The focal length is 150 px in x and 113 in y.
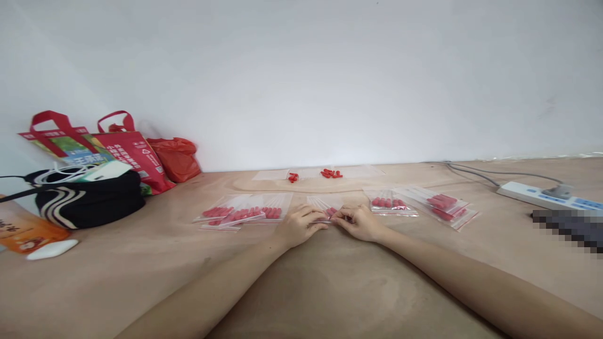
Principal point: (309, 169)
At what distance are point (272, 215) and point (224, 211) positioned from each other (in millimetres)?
129

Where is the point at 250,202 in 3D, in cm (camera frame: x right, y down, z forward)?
(-16.9, 12.5, 42.8)

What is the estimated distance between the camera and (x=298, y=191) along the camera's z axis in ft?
1.572

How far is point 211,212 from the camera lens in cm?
38.8

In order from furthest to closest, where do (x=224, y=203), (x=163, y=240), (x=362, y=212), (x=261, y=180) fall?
(x=261, y=180) → (x=224, y=203) → (x=163, y=240) → (x=362, y=212)

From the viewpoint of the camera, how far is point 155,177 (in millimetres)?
518

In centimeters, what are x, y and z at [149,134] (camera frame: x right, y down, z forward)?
(-66.9, -19.9, 62.5)

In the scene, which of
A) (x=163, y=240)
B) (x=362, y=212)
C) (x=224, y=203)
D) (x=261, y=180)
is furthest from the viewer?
(x=261, y=180)

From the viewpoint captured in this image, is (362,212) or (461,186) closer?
(362,212)

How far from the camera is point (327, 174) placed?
22.38 inches

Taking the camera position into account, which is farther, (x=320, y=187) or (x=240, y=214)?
(x=320, y=187)

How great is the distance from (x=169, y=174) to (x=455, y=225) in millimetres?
897

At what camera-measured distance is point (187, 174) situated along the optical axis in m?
0.642

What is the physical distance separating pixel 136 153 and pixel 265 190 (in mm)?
450

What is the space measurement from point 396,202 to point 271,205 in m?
0.331

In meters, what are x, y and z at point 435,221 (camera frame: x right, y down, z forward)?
(0.277, 0.150, 0.324)

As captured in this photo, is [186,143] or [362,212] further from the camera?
[186,143]

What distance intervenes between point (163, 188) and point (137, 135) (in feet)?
0.811

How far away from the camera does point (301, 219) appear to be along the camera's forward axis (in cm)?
27.7

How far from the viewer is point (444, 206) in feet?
1.127

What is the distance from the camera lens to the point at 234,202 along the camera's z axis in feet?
1.425

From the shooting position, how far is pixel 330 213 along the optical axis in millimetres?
370

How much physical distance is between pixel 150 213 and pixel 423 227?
2.318 feet
